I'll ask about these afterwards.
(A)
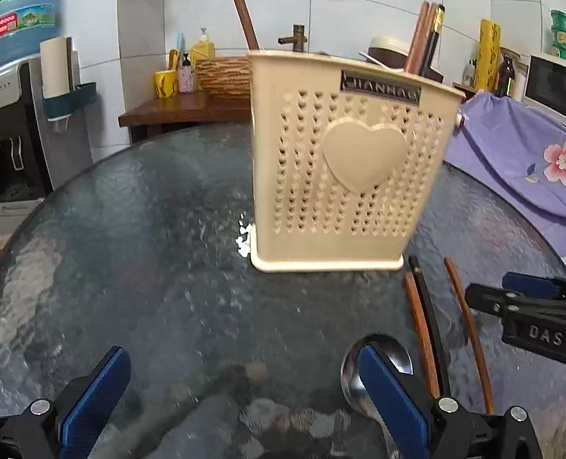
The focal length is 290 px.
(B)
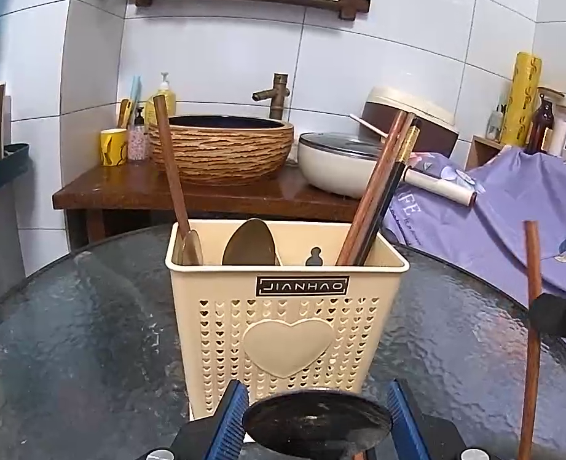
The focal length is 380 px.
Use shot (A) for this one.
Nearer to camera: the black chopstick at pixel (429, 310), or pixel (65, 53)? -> Between the black chopstick at pixel (429, 310) and pixel (65, 53), the one closer to the camera is the black chopstick at pixel (429, 310).
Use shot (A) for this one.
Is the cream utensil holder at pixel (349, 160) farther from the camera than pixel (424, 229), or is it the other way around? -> Looking at the cream utensil holder at pixel (349, 160) and pixel (424, 229), the one further back is pixel (424, 229).
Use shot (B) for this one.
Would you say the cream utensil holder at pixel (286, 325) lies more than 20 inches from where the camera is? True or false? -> false
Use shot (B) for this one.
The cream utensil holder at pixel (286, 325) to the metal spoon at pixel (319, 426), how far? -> The distance from the cream utensil holder at pixel (286, 325) to the metal spoon at pixel (319, 426) is 4.6 inches.
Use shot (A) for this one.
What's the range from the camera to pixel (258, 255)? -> Pixel (258, 255) sits 8.7 inches from the camera.
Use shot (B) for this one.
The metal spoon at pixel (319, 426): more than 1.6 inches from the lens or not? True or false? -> true
